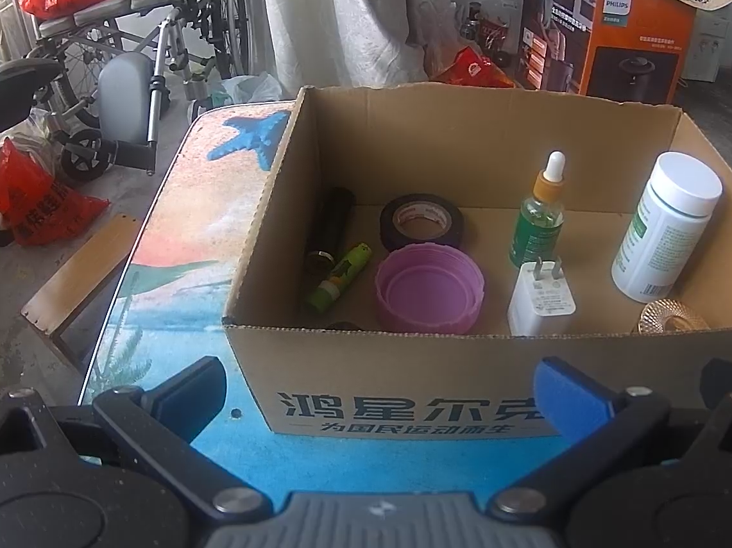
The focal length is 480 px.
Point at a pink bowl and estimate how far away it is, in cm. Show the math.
Position in the image: (431, 288)
Edges: (375, 286), (484, 290)
Apparent size = √((484 - 375)² + (290 - 286)²) = 109 px
Real size ≈ 7.6 cm
Depth = focal length · real size / apparent size = 480 · 7.6 / 109 = 33.5 cm
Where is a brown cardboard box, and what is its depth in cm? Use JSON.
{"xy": [473, 146], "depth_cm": 37.6}
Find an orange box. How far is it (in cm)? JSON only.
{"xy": [616, 39], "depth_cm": 122.2}
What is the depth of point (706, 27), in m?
1.71
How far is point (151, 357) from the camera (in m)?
0.31
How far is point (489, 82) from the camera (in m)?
1.56
